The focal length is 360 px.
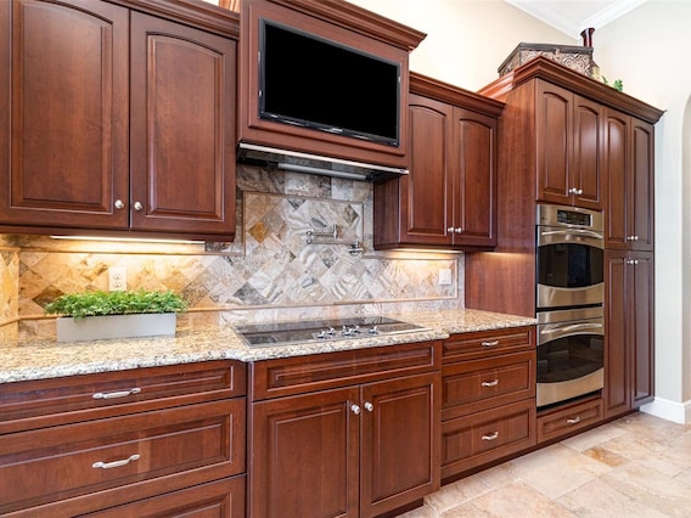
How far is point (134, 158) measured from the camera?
1631 mm

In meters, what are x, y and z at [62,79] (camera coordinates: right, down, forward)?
(-1.13, -0.72, 1.51)

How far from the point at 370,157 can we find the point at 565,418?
2.22 meters

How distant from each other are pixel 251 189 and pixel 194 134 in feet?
1.65

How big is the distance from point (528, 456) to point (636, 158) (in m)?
2.53

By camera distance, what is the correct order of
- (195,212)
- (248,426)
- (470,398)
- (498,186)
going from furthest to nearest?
(498,186) → (470,398) → (195,212) → (248,426)

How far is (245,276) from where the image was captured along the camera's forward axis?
2169 mm

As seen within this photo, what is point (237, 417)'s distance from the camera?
146cm

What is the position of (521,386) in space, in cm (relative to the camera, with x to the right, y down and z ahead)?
(112, 81, 227)

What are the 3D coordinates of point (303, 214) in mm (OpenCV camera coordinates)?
(-264, -284, 2335)

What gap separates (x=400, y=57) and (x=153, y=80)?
1304mm

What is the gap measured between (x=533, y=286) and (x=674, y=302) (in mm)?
1580

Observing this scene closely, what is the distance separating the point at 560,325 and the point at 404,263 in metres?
1.14

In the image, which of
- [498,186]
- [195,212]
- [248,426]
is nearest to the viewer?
[248,426]

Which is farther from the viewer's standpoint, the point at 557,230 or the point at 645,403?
the point at 645,403

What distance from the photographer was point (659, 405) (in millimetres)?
2955

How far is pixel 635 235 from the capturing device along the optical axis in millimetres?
2885

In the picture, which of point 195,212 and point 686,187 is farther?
point 686,187

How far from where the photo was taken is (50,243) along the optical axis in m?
1.75

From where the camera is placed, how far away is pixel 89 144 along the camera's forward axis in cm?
156

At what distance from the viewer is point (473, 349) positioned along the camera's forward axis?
2089 millimetres

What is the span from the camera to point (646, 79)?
123 inches

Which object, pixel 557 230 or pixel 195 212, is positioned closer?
pixel 195 212
